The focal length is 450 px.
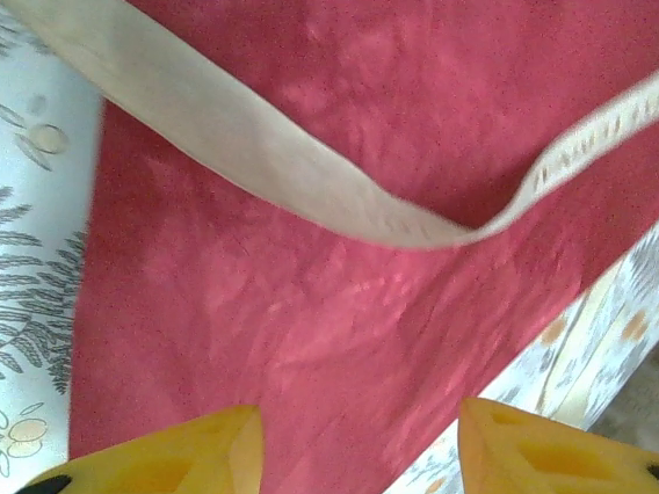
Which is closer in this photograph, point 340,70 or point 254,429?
point 254,429

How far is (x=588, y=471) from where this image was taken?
67 mm

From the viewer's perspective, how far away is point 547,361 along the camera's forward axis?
37.5cm

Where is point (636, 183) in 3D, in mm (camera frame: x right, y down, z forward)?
(148, -31, 211)

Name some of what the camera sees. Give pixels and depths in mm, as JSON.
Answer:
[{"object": "red paper", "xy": [357, 304], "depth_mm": 164}]

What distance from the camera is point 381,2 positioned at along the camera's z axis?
4.98 inches

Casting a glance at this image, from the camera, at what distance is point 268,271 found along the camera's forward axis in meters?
0.143

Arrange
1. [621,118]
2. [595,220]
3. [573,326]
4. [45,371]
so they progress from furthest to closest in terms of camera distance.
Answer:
[573,326] > [595,220] > [621,118] > [45,371]

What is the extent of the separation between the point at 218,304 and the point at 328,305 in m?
0.039

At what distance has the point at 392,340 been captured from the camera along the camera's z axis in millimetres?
179

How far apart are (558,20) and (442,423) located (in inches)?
7.13

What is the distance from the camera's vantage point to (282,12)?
11.8cm

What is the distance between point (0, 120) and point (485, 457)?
0.129m

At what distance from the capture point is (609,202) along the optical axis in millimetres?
206

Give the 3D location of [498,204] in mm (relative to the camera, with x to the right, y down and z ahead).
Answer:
(63, -16, 166)

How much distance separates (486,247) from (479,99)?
6.0cm

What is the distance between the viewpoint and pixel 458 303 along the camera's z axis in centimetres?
18.9

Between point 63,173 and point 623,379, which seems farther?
point 623,379
